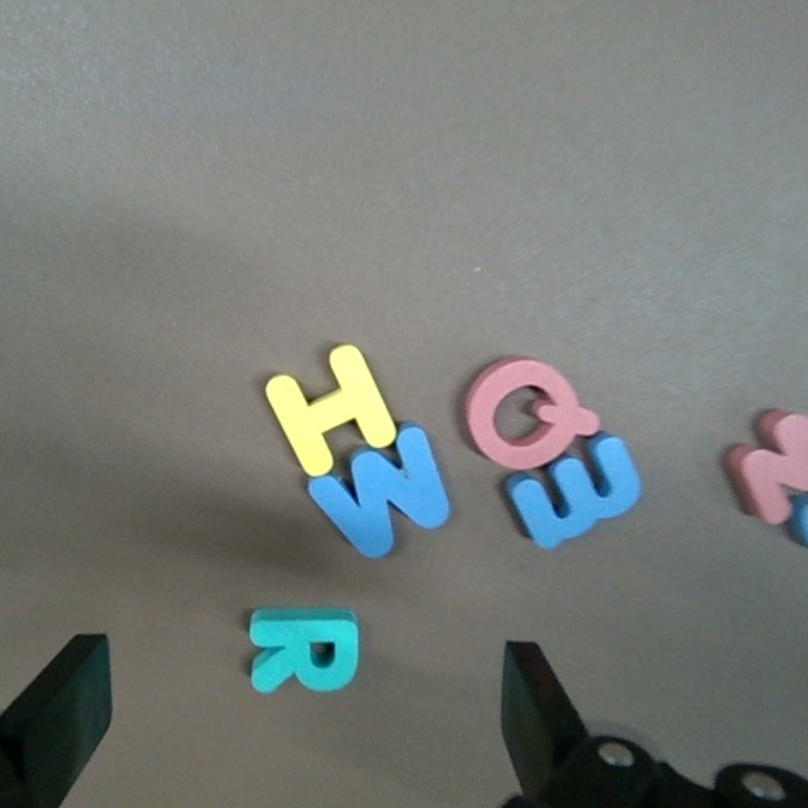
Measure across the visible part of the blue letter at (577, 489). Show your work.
Physical size ≈ 3.7 cm
Edges: (522, 517), (633, 463)
Size in the image = √((633 - 522)² + (517 - 463)²) = 123 px
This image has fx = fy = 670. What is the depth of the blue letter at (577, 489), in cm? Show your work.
Depth = focal length · physical size / size in the image = 670 · 3.7 / 123 = 20.2 cm
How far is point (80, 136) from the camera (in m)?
0.181
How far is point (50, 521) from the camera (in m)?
0.204
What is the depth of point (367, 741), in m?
0.224
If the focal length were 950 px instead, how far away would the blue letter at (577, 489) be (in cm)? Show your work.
Depth = focal length · physical size / size in the image = 950 · 3.7 / 123 = 28.6 cm
